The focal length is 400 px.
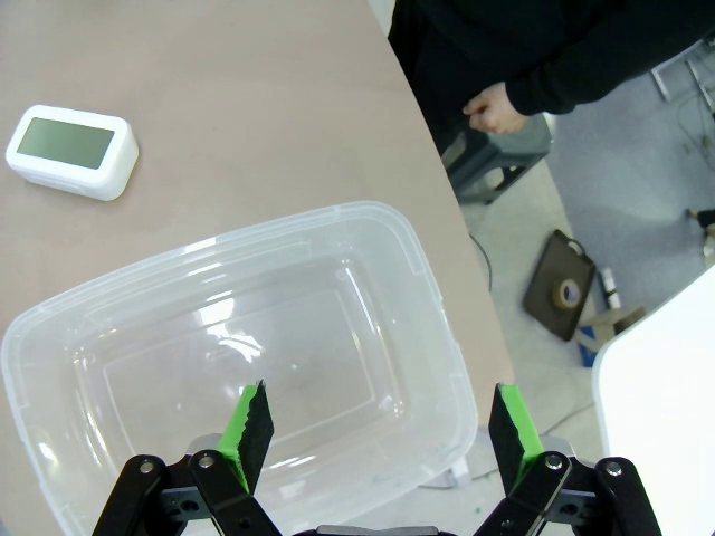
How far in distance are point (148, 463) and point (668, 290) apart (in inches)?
94.65

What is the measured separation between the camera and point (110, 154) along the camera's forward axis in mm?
299

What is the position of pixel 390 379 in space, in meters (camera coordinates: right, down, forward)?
(0.030, 0.096, 0.373)

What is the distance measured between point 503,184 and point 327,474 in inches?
46.61

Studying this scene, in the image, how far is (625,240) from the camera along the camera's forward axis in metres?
1.686

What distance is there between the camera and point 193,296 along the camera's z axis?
337mm

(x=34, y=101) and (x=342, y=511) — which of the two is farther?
(x=34, y=101)

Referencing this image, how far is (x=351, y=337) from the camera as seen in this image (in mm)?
371

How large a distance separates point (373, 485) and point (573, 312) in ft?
4.882

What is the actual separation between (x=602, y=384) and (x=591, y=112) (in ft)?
6.263

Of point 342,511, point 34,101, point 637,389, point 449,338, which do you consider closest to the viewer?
point 342,511

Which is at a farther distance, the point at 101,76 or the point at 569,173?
the point at 569,173

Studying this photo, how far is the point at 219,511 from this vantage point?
7.3 centimetres

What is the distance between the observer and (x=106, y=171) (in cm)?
29.7

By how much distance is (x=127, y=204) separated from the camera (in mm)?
339

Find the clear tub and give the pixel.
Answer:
(426,280)

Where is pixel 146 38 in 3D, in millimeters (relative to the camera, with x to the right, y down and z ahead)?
(-244, -275, 366)

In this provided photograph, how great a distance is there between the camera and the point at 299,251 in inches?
12.80
